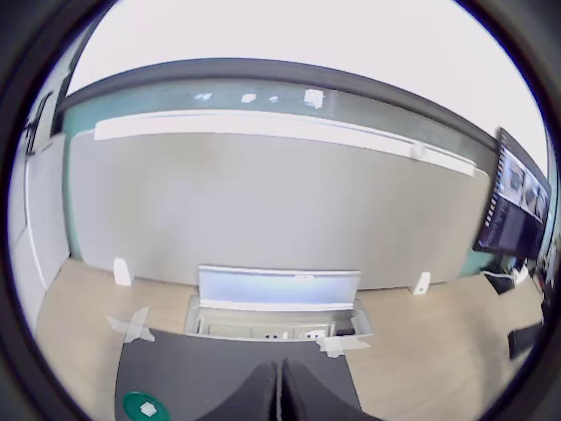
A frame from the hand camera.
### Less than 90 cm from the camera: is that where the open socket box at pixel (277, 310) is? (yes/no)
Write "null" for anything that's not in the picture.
Yes.

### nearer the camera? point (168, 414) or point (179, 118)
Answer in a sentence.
Point (168, 414) and point (179, 118) differ in depth, and the closer of them is point (168, 414).

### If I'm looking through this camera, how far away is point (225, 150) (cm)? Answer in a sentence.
The z-distance from the camera to point (225, 150) is 42.4 cm.

